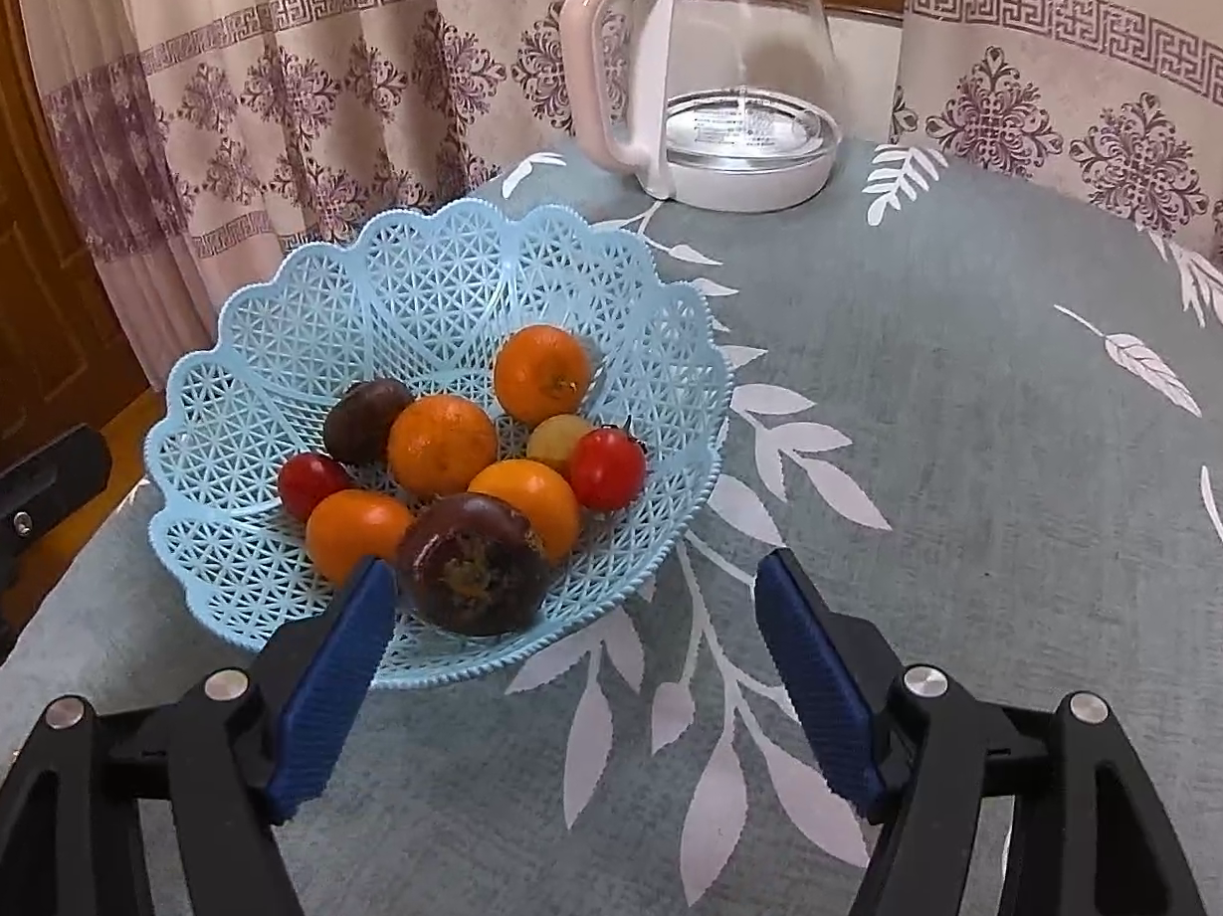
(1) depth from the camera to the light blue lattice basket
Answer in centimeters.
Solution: The depth of the light blue lattice basket is 28.5 centimeters.
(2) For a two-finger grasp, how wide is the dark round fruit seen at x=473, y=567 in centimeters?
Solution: The dark round fruit seen at x=473, y=567 measures 4.1 centimeters across.
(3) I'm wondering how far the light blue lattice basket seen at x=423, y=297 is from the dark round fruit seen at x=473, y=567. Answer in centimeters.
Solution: The distance from the dark round fruit seen at x=473, y=567 to the light blue lattice basket seen at x=423, y=297 is 16.3 centimeters.
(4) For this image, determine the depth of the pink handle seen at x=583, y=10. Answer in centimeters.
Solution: Seen from the camera, the pink handle seen at x=583, y=10 lies at a depth of 28.6 centimeters.
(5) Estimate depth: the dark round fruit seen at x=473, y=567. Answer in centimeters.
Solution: Looking through the camera, the dark round fruit seen at x=473, y=567 is about 16.0 centimeters away.
